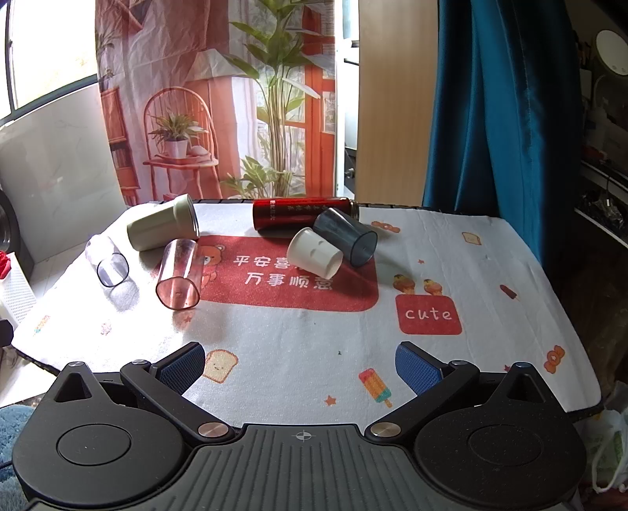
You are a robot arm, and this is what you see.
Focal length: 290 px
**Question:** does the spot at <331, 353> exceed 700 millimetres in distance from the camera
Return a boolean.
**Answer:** False

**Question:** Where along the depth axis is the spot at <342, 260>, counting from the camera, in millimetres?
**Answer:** 487 millimetres.

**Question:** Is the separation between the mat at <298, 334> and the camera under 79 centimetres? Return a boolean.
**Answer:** True

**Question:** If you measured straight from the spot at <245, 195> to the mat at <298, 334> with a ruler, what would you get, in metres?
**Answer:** 0.930 metres.

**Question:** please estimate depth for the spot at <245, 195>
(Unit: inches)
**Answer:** 46.3 inches.

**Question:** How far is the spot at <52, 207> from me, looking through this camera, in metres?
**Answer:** 1.344 metres.

